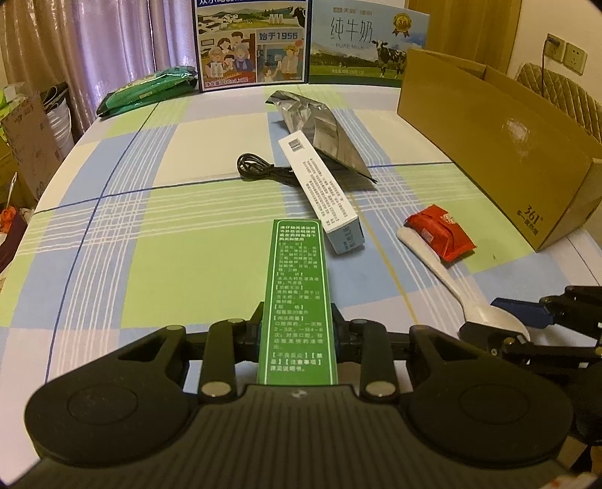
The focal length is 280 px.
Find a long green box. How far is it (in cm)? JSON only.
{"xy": [297, 296], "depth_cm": 12.4}
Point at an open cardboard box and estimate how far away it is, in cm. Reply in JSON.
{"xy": [507, 150], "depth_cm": 24.6}
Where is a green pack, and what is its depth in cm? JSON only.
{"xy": [150, 88], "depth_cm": 43.9}
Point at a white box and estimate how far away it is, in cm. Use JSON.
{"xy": [320, 187], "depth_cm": 22.0}
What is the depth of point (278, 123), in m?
0.394
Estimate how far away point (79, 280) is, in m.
0.198
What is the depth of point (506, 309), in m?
0.167
